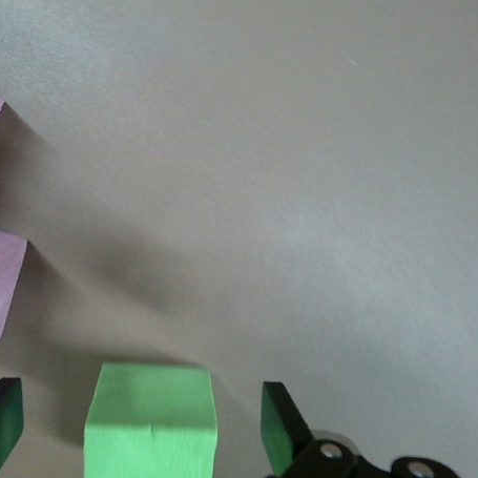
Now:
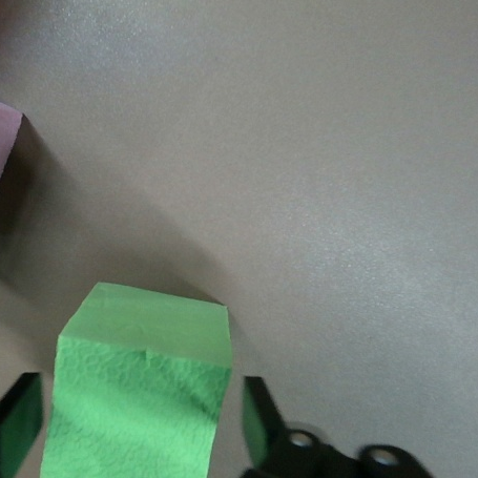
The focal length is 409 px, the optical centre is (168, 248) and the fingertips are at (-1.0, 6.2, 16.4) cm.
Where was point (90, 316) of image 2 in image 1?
[105, 401]
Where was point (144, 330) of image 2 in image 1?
[147, 408]
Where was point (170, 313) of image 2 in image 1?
[164, 386]
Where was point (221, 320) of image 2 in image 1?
[205, 387]
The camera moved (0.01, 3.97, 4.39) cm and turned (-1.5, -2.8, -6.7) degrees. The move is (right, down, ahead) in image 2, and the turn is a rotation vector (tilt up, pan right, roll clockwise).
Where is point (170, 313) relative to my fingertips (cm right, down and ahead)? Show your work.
Same point in image 1: (164, 386)
Lens distortion: small
With the camera's turn undone = (164, 386) rotated by (1.5, 2.8, 6.7) degrees = (169, 374)
Shift in y = 374 − 313 = 61 px
Pixels from centre = 374 − 248 = 126 px
Depth = (focal length × move down − pixels from centre × move ahead) ÷ shift = (409 × 3.97 − 126 × 4.39) ÷ 61 = (1623.73 − 553.14) ÷ 61 = 1070.59 ÷ 61 = 17.6 cm
Right of the camera = (x − centre x) × depth ÷ focal length = (170 − 168) × 17.6 ÷ 409 = 0.1 cm
Down from the camera = (y − centre y) × depth ÷ focal length = (313 − 248) × 17.6 ÷ 409 = 2.8 cm
From the fingertips = (right, down, depth) − fingertips = (0.1, 2.8, 17.6) − (-1.0, 6.2, 16.4) = (1.1, -3.4, 1.2) cm
Between the fingers? no
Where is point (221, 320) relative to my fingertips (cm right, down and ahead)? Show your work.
Same point in image 1: (205, 387)
Lens distortion: small
With the camera's turn undone = (205, 387) rotated by (1.5, 2.8, 6.7) degrees = (209, 380)
Shift in y = 380 − 320 = 60 px
Pixels from centre = 380 − 248 = 132 px
Depth = (focal length × move down − pixels from centre × move ahead) ÷ shift = (409 × 3.97 − 132 × 4.39) ÷ 60 = (1623.73 − 579.48) ÷ 60 = 1044.25 ÷ 60 = 17.4 cm
Right of the camera = (x − centre x) × depth ÷ focal length = (221 − 168) × 17.4 ÷ 409 = 2.3 cm
Down from the camera = (y − centre y) × depth ÷ focal length = (320 − 248) × 17.4 ÷ 409 = 3.1 cm
From the fingertips = (right, down, depth) − fingertips = (2.3, 3.1, 17.4) − (-1.0, 6.2, 16.4) = (3.3, -3.1, 1.0) cm
Between the fingers? no
